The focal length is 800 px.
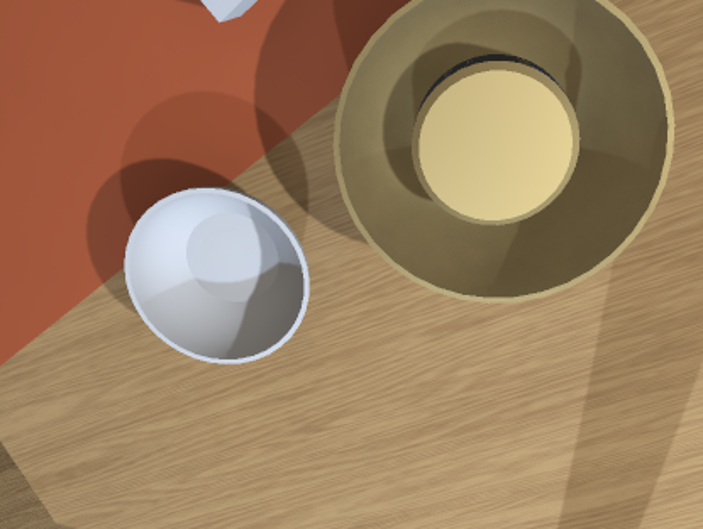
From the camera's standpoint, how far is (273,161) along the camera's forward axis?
0.473 metres

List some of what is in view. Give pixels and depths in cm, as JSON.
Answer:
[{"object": "can", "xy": [495, 139], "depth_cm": 40.8}, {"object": "bowl", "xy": [598, 92], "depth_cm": 41.9}]

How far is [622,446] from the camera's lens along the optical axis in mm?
511

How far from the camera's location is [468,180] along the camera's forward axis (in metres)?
0.417

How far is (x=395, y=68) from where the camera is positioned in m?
0.421

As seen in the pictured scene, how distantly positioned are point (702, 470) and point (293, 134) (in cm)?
33.4

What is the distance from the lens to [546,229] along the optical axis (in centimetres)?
44.4

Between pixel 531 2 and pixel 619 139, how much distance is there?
8.5 cm

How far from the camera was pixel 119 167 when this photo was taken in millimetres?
485

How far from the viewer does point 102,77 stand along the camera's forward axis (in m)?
0.466

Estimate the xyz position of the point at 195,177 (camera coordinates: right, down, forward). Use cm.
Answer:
(-9.3, -5.2, 48.1)

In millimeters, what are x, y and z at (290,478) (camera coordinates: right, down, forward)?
(-42, 150, 555)

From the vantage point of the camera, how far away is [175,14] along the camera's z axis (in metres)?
0.448
